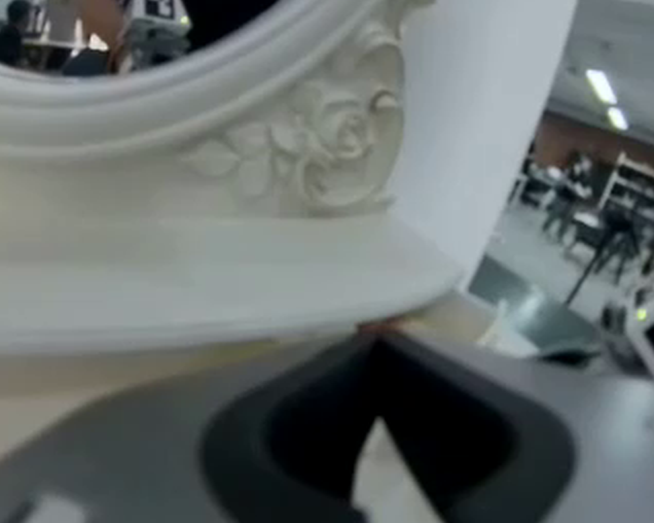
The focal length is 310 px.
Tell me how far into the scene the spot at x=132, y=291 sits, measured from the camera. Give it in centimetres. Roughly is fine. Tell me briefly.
The spot at x=132, y=291 has a depth from the camera of 18 centimetres.

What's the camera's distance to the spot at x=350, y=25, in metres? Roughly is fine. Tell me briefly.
The camera sees the spot at x=350, y=25 at a depth of 0.20 metres.

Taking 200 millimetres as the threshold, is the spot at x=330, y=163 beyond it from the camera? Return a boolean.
true

